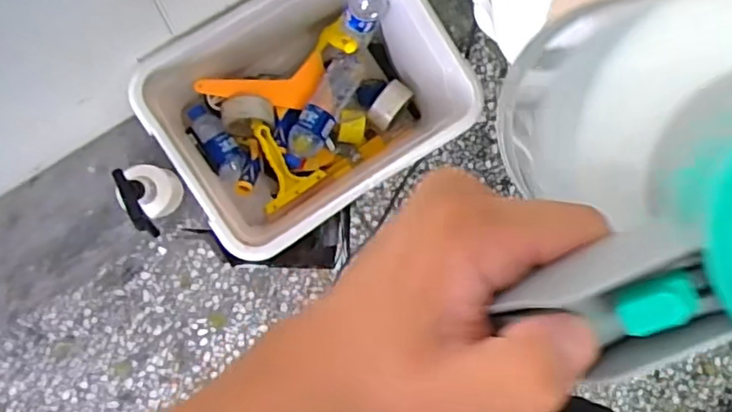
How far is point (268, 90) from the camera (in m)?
1.065
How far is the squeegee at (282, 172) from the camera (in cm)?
108.8
